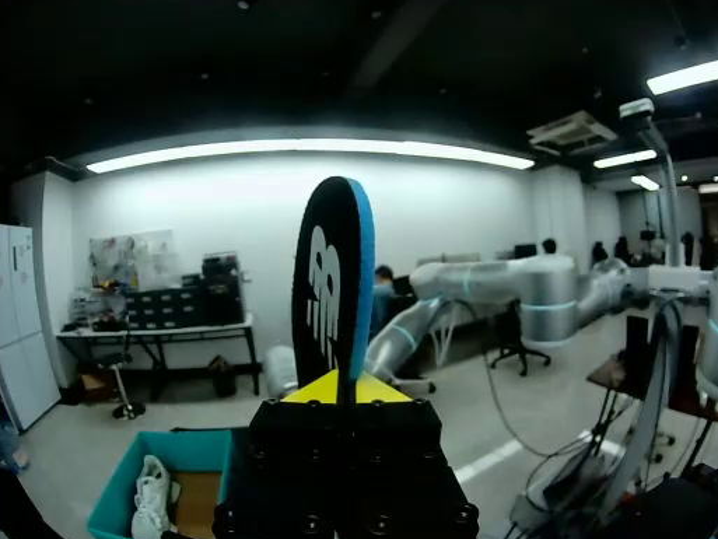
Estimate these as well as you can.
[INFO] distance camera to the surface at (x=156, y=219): 9ft
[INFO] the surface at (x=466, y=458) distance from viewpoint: 5ft
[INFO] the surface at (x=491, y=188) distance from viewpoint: 13ft
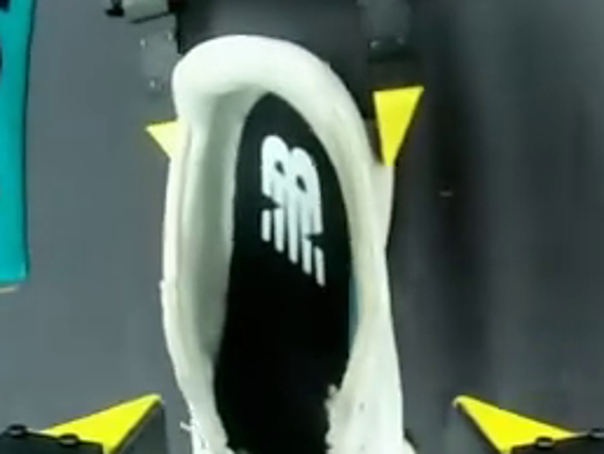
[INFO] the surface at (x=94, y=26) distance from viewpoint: 1ft
